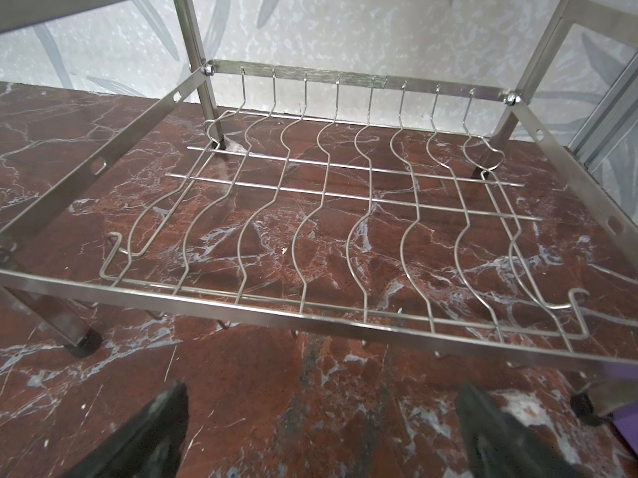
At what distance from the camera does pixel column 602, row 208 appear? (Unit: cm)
15.4

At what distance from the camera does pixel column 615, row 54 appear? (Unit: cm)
32.7

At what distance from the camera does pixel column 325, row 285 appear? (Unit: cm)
20.8

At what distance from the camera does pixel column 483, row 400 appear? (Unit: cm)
7.8

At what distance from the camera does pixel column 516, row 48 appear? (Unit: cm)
33.9

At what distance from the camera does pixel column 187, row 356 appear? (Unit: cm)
16.9

